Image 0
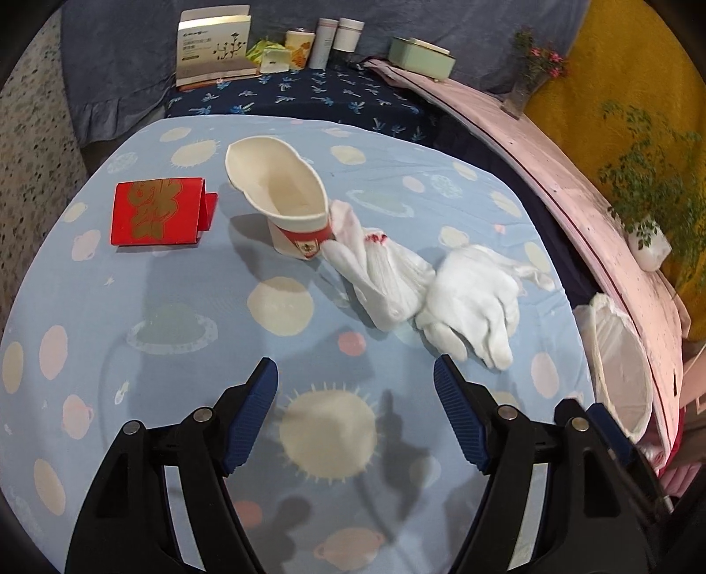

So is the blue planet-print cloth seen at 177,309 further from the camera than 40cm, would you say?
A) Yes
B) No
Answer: B
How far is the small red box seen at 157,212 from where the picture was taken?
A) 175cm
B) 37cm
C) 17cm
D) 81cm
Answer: C
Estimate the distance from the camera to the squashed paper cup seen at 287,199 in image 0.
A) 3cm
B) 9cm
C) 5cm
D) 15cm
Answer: D
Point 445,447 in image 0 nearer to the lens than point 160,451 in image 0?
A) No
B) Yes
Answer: A
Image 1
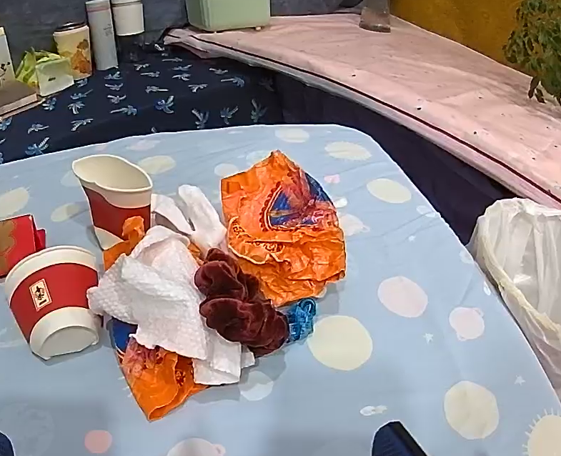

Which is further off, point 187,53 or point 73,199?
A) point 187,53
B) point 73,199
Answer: A
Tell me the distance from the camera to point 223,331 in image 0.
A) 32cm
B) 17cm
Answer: B
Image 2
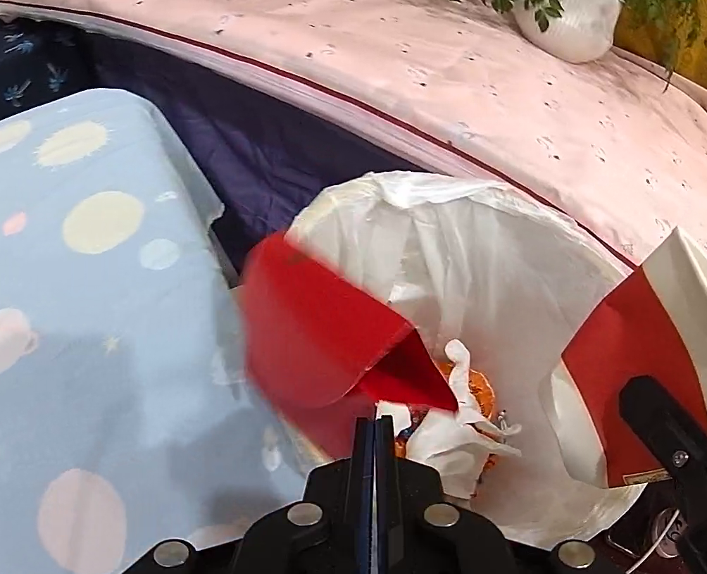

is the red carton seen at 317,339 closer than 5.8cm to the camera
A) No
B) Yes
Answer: A
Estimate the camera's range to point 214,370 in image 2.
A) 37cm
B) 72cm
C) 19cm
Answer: C
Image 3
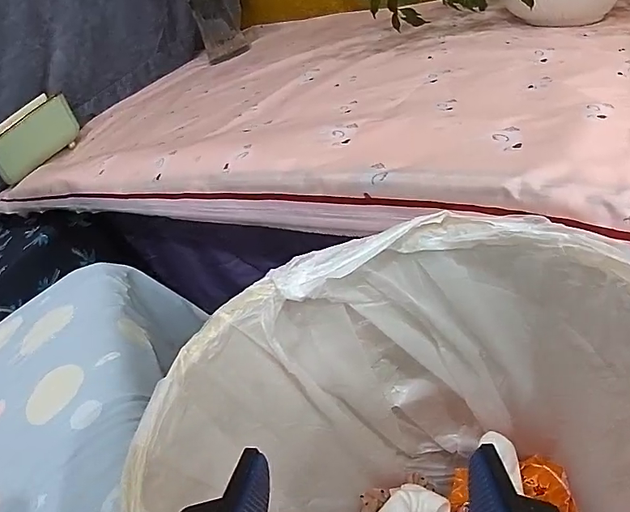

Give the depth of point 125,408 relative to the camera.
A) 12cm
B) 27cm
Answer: B
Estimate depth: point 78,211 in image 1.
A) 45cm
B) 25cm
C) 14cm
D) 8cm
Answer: A
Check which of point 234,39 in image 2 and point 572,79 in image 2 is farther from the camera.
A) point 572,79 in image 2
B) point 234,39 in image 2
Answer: A
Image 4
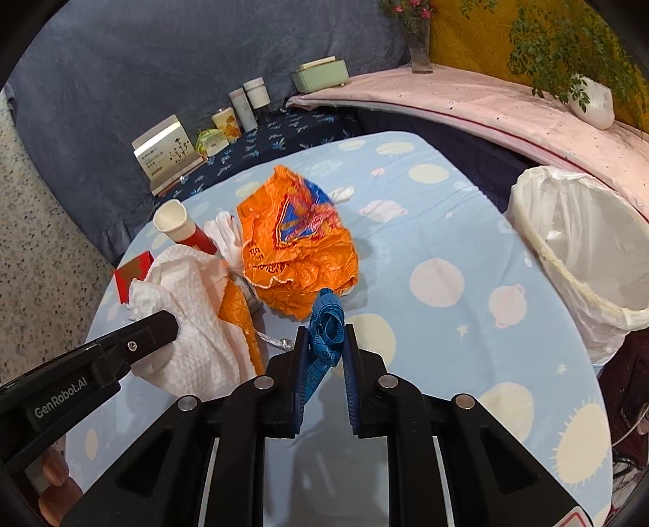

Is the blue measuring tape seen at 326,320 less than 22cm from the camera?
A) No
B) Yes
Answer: B
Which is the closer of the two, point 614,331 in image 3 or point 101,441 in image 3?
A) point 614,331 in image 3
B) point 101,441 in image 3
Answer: A
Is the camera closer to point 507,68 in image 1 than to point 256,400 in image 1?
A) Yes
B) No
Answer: B
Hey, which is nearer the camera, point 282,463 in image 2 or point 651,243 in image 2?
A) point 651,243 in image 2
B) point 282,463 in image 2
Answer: B
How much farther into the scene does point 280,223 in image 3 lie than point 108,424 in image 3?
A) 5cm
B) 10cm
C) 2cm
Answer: B
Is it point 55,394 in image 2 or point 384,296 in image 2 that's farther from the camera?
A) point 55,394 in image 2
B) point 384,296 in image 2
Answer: B
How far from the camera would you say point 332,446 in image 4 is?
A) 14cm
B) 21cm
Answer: A
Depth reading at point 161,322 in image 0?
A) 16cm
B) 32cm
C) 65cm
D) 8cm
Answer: A
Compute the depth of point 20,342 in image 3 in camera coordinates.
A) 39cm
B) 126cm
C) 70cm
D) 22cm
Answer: A
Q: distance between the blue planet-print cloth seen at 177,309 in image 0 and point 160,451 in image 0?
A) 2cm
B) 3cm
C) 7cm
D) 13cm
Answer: D
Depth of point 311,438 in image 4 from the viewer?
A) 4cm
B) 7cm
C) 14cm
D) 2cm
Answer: C
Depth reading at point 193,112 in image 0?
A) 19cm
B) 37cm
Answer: B
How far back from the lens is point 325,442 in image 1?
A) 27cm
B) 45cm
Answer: A
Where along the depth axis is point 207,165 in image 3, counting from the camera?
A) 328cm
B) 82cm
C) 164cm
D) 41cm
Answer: D
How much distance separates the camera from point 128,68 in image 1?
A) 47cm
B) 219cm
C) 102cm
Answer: C
